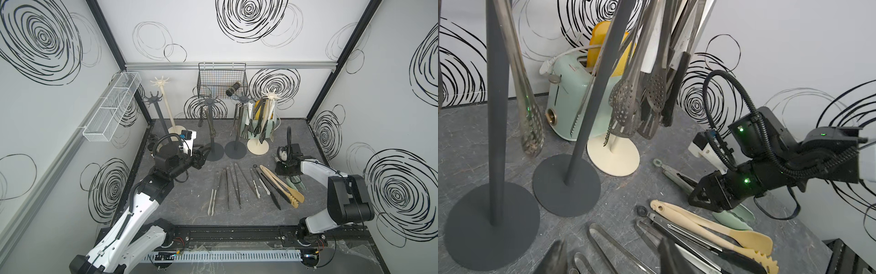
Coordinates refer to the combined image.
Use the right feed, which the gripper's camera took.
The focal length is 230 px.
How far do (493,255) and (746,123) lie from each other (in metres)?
0.456

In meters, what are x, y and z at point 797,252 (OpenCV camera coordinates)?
(0.316, 0.248, 0.638)

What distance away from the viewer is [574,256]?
1.229 ft

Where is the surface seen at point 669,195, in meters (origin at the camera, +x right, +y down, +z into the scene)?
(0.022, 0.128, 0.572)

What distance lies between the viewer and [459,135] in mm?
407

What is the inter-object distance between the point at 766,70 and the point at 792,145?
1.233ft

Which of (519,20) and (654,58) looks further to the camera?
(519,20)

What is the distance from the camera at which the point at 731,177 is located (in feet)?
1.583

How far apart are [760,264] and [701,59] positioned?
59.3cm

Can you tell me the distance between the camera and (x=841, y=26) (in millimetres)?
615

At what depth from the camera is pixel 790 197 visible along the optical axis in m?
0.771

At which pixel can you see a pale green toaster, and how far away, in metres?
(570, 87), 0.438 metres

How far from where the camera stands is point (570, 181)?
1.467 feet

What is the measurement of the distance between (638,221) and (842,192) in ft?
1.801

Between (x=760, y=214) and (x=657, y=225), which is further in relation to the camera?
(x=760, y=214)

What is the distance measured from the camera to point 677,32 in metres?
0.348

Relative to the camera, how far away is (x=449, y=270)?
0.285 m

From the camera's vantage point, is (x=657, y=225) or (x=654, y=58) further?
(x=657, y=225)
